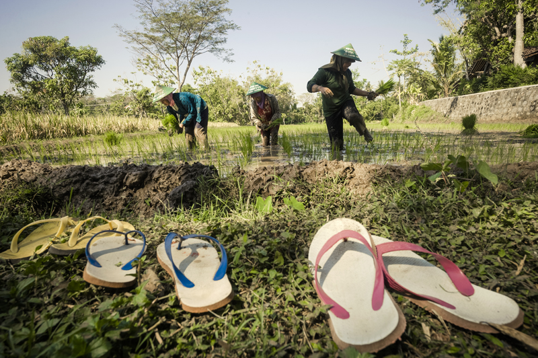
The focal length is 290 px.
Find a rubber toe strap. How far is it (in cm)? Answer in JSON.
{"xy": [442, 260], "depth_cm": 43.7}
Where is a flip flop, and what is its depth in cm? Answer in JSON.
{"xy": [444, 288], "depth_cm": 42.9}
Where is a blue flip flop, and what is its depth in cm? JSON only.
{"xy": [196, 271], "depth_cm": 47.8}
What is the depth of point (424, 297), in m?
0.41
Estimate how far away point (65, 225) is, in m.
0.60
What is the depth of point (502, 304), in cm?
38.8
